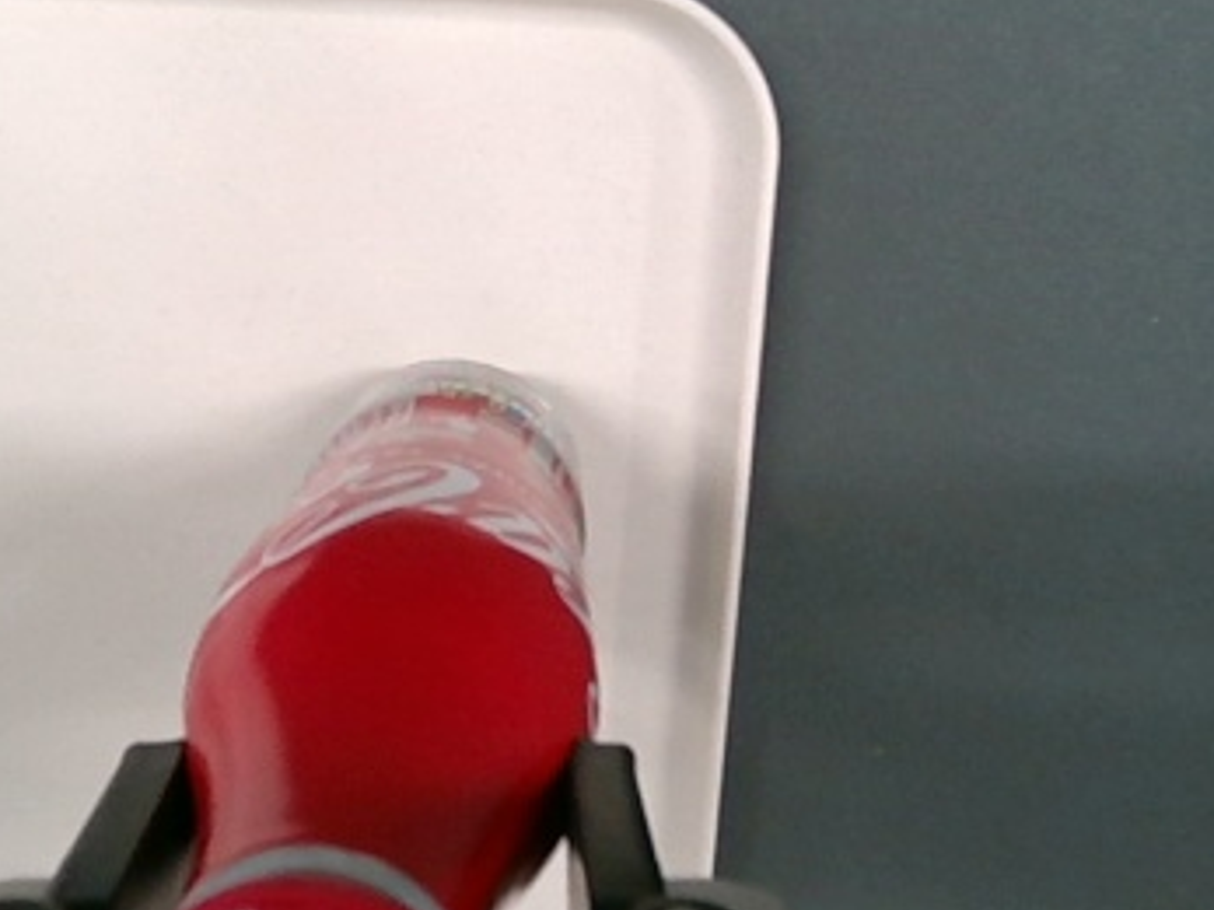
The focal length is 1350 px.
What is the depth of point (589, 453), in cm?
29.8
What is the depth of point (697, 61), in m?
0.285
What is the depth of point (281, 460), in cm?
30.0
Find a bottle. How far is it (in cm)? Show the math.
Location: (386, 708)
Endpoints: (188, 752), (555, 839)
Size in the image = √((555 − 188)² + (839 − 752)²) = 377 px
Actual size ≈ 3.9 cm
Depth = focal length × actual size ÷ size in the image = 1350 × 3.9 ÷ 377 = 14.0 cm
